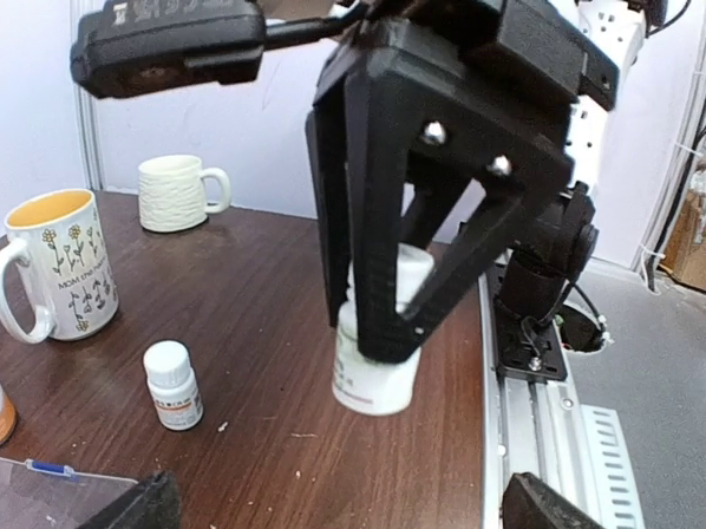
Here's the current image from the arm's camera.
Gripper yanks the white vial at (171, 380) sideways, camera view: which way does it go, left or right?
Right
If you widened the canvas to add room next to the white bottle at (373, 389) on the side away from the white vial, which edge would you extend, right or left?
Right
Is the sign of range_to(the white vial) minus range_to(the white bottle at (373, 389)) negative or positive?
Positive
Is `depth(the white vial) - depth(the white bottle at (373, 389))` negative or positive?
Positive
